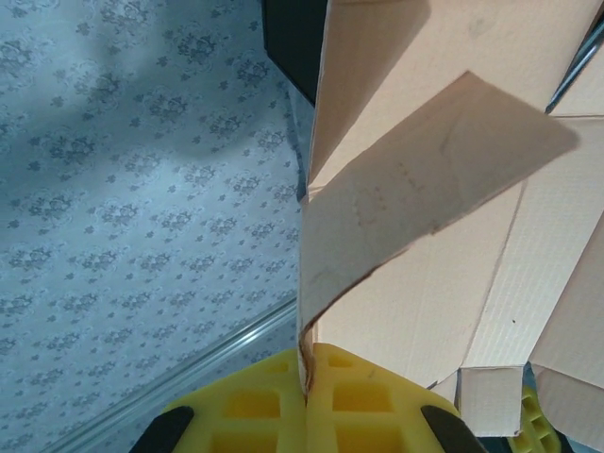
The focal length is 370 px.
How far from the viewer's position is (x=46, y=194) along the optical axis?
47.3 centimetres

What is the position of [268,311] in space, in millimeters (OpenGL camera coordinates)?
(-83, -202, -877)

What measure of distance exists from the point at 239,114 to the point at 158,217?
20.5cm

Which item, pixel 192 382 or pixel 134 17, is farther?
pixel 192 382

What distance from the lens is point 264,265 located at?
78.1 centimetres

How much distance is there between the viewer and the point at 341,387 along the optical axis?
7.1 cm

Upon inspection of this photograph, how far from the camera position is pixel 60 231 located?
51.0 centimetres

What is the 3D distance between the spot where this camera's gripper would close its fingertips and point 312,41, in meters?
0.266

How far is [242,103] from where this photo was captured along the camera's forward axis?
21.36 inches

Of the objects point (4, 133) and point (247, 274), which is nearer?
point (4, 133)

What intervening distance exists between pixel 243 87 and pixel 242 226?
25.4 centimetres

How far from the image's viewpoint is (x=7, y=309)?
53.2 cm

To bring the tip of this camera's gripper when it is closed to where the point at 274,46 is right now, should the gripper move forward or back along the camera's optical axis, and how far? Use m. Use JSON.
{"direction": "forward", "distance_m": 0.255}

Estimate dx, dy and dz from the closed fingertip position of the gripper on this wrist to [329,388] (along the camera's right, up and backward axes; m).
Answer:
(0.004, 0.005, 0.023)

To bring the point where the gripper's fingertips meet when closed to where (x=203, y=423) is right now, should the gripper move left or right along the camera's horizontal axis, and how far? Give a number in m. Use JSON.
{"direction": "left", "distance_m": 0.017}

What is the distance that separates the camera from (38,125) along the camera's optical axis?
425 millimetres

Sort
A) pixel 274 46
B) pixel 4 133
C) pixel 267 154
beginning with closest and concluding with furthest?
pixel 274 46 → pixel 4 133 → pixel 267 154

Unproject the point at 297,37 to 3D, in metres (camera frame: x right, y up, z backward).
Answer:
(-0.005, 0.158, -0.304)

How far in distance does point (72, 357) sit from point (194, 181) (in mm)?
391

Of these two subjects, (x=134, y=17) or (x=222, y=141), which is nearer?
(x=134, y=17)

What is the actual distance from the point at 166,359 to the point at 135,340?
0.108 metres

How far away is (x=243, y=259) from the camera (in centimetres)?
73.6

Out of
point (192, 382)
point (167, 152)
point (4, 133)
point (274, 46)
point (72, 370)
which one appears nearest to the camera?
point (274, 46)

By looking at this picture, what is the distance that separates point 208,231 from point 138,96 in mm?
256

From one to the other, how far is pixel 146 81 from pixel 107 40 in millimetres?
60

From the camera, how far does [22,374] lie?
611 millimetres

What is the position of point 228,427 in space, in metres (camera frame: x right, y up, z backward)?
(-0.012, -0.032, -0.058)
